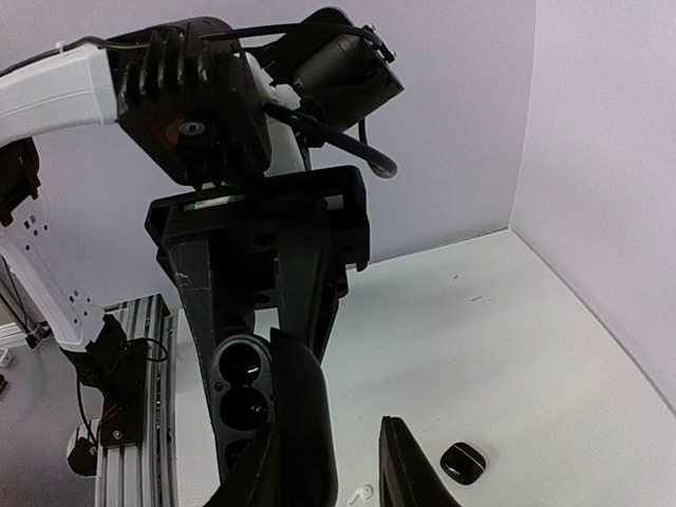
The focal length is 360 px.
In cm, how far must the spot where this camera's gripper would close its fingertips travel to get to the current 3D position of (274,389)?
2.1

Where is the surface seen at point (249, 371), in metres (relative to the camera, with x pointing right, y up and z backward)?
(-0.027, -0.040, -0.117)

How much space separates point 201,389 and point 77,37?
536 millimetres

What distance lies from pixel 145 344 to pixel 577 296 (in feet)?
2.591

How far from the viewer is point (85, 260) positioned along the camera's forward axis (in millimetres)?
550

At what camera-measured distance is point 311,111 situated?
0.637 ft

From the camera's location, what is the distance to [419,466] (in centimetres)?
6.9

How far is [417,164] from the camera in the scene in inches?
23.74

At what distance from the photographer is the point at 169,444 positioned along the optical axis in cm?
42.6

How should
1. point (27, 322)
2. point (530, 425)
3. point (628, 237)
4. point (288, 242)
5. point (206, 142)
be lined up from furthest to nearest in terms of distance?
point (27, 322) > point (628, 237) > point (530, 425) > point (288, 242) > point (206, 142)

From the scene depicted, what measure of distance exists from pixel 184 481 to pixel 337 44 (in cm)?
49.8

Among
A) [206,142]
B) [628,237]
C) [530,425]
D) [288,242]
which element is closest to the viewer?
[206,142]

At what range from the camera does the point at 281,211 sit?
0.477ft

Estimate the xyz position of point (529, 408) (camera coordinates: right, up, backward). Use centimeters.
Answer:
(27.4, -21.2, -41.9)

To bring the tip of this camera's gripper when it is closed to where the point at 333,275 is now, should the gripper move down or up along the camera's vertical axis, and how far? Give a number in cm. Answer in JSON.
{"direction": "up", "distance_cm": 4.3}

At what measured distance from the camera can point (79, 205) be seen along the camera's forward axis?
492 millimetres

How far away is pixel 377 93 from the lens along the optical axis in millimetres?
188

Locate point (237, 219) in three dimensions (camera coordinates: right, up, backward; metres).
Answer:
(-0.038, 0.014, -0.145)

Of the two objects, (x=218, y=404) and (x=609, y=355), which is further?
(x=609, y=355)

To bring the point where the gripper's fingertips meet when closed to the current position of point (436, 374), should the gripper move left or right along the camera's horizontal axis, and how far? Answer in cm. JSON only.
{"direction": "right", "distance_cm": 15.2}

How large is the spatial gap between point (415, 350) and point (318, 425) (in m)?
0.460

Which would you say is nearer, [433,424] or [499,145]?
[433,424]

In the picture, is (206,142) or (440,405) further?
(440,405)

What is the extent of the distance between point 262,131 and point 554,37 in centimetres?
62.5

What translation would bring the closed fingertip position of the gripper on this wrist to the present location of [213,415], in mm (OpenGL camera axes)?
(-39, -2, -16)

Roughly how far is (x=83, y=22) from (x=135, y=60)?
17.94 inches

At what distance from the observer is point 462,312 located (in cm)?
57.2
